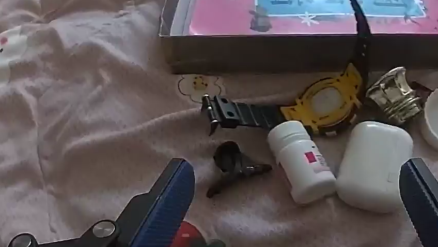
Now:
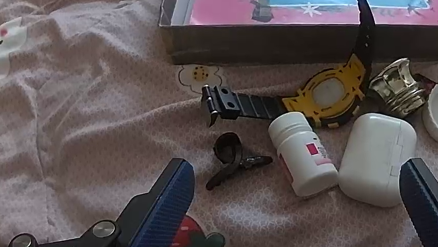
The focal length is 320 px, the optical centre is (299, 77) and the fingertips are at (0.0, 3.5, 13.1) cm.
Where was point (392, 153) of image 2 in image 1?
[389, 160]
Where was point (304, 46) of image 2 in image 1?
[302, 55]
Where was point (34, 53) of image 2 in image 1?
[34, 62]
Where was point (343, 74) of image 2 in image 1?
[341, 83]
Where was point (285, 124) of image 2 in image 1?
[284, 133]
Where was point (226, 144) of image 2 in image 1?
[226, 153]
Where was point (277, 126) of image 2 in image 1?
[276, 135]
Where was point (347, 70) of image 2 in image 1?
[345, 79]
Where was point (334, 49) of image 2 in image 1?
[331, 58]
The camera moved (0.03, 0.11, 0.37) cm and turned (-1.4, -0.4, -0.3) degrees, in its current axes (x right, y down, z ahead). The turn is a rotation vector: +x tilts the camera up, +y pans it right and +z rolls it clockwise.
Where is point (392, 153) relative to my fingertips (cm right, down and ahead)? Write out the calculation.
Match in image 1: (389, 160)
Lens distortion: small
With the camera's turn undone = (389, 160) rotated by (1.4, 0.4, 0.3) degrees = (390, 152)
Disparity in x = 390 − 392 = -2 px, too small to triangulate
Depth by eye ≈ 18.4 cm
Right of the camera ≈ 5.6 cm
Down from the camera ≈ 4.6 cm
Offset = (right, down, depth) − fingertips = (5.6, 4.6, 18.4) − (0.0, 3.5, 13.1) = (5.6, 1.1, 5.3) cm
If I closed now, would that point be between the fingertips? no
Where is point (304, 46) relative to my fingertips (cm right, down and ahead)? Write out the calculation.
Match in image 1: (302, 55)
Lens distortion: small
With the camera's turn undone = (302, 55) rotated by (1.4, 0.4, 0.3) degrees = (304, 47)
Disparity in y = 47 − 46 = 1 px, too small to triangulate
Depth by eye ≈ 23.3 cm
Right of the camera = (x − centre x) × depth ÷ focal length = (304 − 299) × 23.3 ÷ 320 = 0.4 cm
Down from the camera = (y − centre y) × depth ÷ focal length = (46 − 77) × 23.3 ÷ 320 = -2.3 cm
Offset = (right, down, depth) − fingertips = (0.4, -2.3, 23.3) − (0.0, 3.5, 13.1) = (0.4, -5.8, 10.2) cm
If I closed now, would that point be between the fingertips? no
